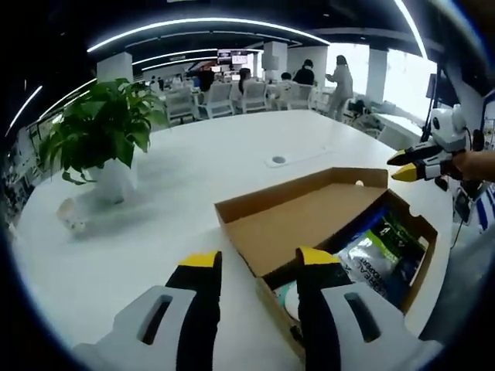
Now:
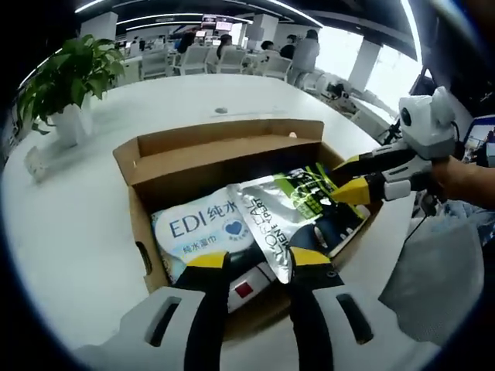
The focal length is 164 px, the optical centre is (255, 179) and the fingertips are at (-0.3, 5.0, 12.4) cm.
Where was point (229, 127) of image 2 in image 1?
[302, 183]
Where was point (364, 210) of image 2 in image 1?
[425, 242]
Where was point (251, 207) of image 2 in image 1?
[360, 266]
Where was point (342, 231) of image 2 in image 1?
[414, 265]
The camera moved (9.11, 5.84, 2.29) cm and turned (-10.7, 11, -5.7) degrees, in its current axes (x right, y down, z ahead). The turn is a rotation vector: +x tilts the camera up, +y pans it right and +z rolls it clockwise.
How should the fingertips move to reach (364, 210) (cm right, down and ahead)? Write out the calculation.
Match in image 1: (425, 242)
Lens distortion: too large to triangulate
Depth by eye: about 20.4 cm
Right of the camera: about 16.4 cm
Down from the camera: about 4.7 cm
Offset = (right, down, depth) - fingertips = (16.4, 4.7, 20.4) - (-0.3, 5.0, 12.4) = (16.7, -0.3, 8.0) cm
Between the fingers? no
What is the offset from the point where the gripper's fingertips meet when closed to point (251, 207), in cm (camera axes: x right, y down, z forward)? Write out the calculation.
Match in image 1: (360, 266)
Lens distortion: too large to triangulate
Depth by eye: about 16.9 cm
Right of the camera = (x - centre x) * depth / focal length = (251 - 255) * 16.9 / 164 = -0.4 cm
Down from the camera = (y - centre y) * depth / focal length = (207 - 179) * 16.9 / 164 = 2.9 cm
Offset = (right, down, depth) - fingertips = (-0.4, 2.9, 16.9) - (-0.3, 5.0, 12.4) = (-0.1, -2.1, 4.5) cm
Between the fingers? no
